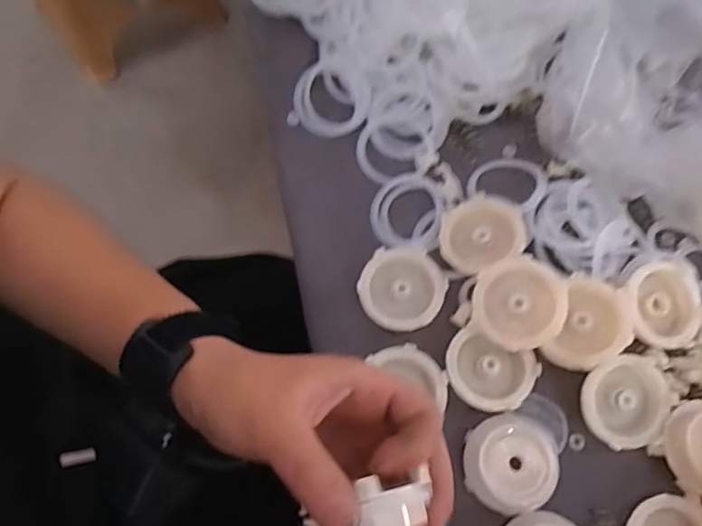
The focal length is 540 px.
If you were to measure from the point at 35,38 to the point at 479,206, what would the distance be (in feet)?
4.05

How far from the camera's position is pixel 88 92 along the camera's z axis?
131.3 cm

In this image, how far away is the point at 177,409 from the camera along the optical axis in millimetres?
259

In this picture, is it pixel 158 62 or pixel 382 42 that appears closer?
pixel 382 42

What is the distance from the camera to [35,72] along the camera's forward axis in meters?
1.26

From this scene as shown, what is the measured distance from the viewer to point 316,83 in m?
0.41

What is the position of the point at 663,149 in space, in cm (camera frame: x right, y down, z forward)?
(20.4, -7.4, 35.4)

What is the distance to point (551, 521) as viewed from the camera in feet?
1.02

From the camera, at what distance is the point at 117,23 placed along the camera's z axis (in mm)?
1194

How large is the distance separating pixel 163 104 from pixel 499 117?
1110 mm

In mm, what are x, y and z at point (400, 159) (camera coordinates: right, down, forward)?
(36, -76, 400)

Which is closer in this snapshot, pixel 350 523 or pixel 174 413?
pixel 350 523

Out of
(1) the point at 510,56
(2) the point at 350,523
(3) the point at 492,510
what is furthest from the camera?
(1) the point at 510,56

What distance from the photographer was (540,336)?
32.0 cm

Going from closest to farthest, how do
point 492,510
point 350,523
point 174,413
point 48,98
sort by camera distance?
point 350,523 → point 174,413 → point 492,510 → point 48,98

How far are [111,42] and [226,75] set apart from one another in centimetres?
26.3

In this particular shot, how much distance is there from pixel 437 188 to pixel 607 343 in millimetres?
149

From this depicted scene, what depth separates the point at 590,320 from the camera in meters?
0.33

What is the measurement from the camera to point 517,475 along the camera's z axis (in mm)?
313

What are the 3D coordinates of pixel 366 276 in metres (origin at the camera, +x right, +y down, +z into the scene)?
(0.010, 0.009, 0.359)

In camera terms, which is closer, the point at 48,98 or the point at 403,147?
the point at 403,147

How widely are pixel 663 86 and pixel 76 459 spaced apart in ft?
1.66

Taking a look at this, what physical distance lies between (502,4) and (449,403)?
0.28 meters
